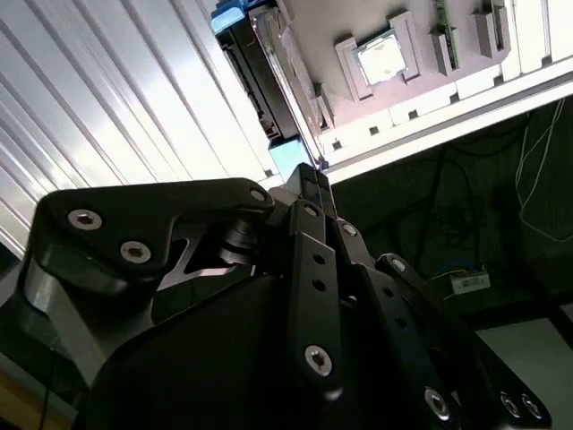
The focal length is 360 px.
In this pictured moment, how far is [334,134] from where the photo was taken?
14.34 inches

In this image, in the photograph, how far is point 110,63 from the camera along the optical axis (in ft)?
1.112

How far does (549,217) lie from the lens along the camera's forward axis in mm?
1359

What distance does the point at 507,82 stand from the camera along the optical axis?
32.7 centimetres

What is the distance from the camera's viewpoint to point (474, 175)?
1.278 m

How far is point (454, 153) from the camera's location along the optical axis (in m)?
1.239

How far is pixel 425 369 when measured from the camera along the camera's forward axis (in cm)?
7.5

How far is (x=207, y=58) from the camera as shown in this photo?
333mm

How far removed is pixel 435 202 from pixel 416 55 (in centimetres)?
113.8

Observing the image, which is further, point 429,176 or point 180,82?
point 429,176

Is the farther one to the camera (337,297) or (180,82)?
(180,82)

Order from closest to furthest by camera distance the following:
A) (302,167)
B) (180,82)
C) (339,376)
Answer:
(339,376)
(302,167)
(180,82)

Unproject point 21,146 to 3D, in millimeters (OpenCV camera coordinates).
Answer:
(-297, -75, 393)

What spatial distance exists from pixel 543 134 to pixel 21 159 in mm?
1440

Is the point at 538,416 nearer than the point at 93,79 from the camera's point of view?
Yes

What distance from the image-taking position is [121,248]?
0.071m

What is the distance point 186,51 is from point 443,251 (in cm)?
138.7

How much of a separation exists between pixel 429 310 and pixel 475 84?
30.0 centimetres

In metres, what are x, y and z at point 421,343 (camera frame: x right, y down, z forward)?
(0.032, 0.030, 0.082)

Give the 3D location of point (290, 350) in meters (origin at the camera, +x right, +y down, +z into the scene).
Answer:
(0.001, 0.025, 0.064)

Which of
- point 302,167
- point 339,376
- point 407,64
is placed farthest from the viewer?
point 407,64

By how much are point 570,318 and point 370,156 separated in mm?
1709

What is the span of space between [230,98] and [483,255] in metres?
1.443
